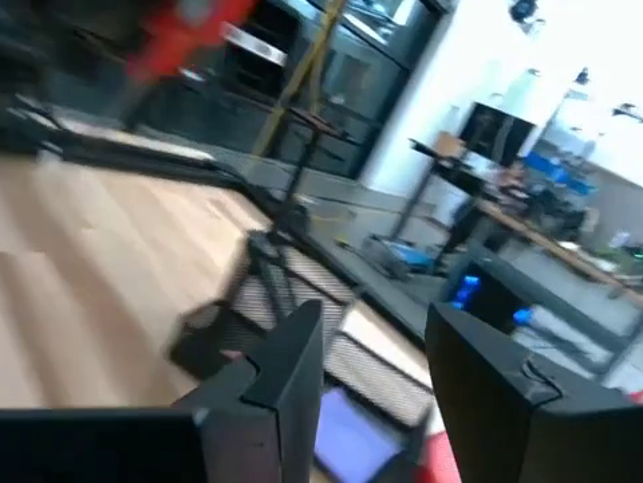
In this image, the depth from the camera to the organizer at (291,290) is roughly 0.38 m.
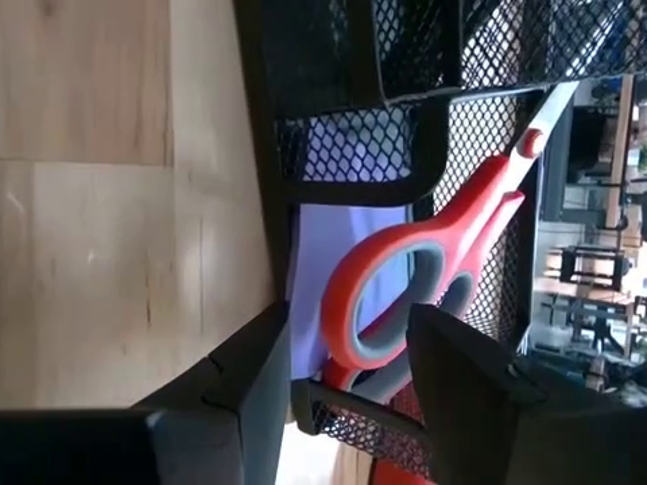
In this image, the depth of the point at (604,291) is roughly 2.82 m.
